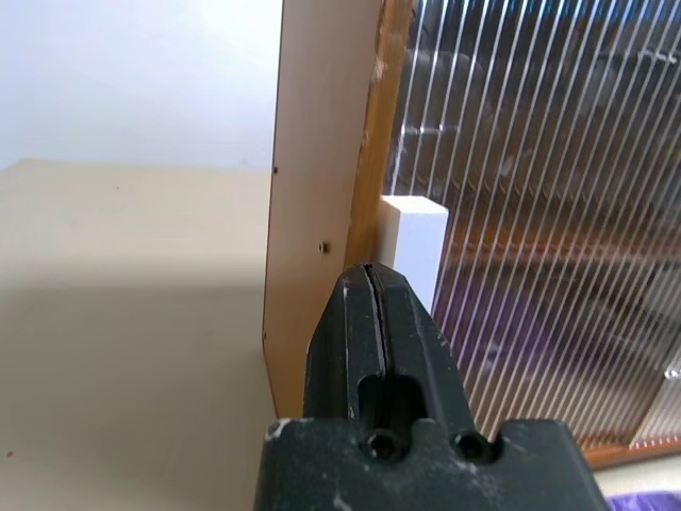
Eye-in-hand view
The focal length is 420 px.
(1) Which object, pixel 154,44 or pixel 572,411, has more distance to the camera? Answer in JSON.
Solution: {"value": "pixel 154,44"}
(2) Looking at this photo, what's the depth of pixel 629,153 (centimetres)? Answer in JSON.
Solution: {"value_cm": 15.5}
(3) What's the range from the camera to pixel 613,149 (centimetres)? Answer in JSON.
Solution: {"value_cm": 15.3}
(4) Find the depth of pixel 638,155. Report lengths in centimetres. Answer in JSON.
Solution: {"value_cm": 15.7}
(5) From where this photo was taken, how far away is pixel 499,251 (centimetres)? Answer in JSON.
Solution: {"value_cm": 15.8}
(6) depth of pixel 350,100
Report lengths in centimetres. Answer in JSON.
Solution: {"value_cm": 12.0}
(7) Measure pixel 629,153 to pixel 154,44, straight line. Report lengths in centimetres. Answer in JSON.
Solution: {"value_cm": 66.4}
